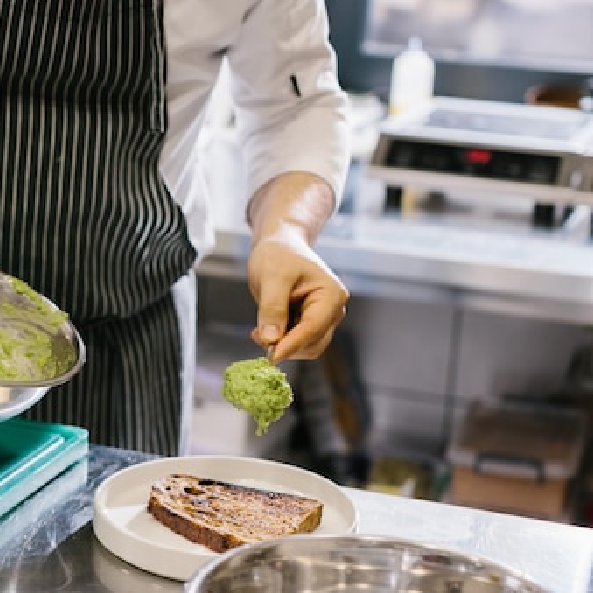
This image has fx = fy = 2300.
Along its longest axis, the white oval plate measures 0.20 m.
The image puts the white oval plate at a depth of 1.77 m.
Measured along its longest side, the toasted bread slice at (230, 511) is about 0.14 m.
